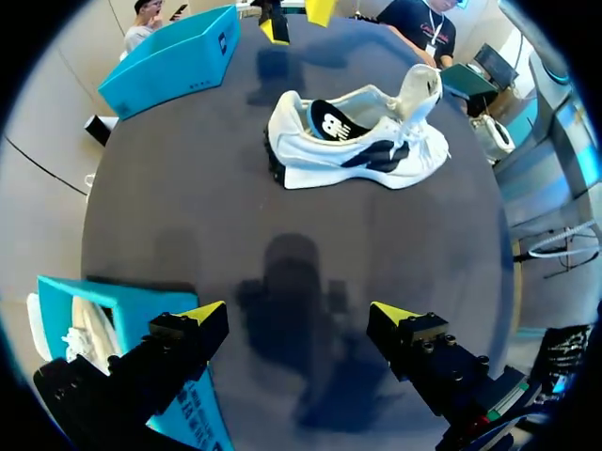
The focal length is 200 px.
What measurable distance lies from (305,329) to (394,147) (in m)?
0.248

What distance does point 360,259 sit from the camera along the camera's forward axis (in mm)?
248

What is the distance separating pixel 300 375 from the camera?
0.210 metres

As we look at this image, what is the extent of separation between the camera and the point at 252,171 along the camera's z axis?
0.887 feet

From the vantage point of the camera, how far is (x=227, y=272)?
0.780 feet

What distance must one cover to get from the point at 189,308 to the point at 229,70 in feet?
1.613

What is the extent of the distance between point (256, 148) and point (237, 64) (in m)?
0.301

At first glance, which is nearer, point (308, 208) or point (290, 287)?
point (290, 287)

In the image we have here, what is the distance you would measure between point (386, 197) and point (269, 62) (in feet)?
1.342

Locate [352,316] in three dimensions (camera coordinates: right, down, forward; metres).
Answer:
(0.067, 0.110, 0.231)

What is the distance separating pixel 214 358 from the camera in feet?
0.687

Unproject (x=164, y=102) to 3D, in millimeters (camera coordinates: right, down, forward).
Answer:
(-316, -297, 312)

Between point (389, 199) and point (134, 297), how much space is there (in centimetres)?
41.9

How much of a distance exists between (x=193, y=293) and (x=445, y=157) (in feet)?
1.389

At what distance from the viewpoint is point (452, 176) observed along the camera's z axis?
0.941 ft

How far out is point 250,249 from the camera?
24.6 centimetres

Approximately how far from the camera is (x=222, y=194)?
26.1cm

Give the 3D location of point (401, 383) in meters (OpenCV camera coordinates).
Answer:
(0.155, 0.235, 0.204)

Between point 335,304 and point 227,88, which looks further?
point 227,88

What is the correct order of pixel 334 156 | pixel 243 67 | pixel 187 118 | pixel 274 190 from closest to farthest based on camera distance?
pixel 334 156, pixel 274 190, pixel 187 118, pixel 243 67

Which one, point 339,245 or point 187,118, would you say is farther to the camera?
point 187,118

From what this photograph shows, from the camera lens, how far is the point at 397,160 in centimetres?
22.2

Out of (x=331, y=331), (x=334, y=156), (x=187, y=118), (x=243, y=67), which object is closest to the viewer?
(x=334, y=156)
